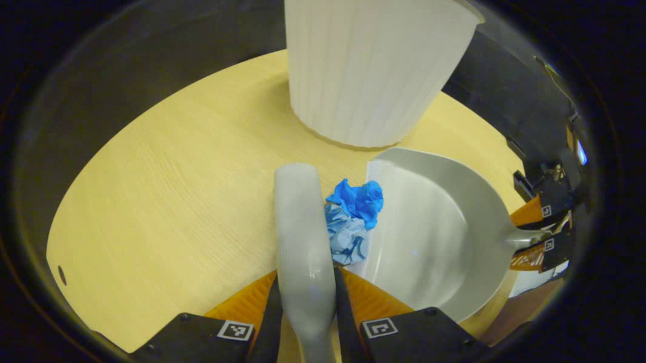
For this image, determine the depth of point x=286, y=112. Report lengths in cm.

around 23.8 centimetres

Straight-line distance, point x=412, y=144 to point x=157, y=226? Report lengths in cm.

around 32.3 centimetres

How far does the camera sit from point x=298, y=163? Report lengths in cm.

around 15.6 centimetres

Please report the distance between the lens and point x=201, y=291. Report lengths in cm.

around 11.8 centimetres

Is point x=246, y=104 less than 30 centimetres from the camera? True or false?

true

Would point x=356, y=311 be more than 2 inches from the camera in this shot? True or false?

true

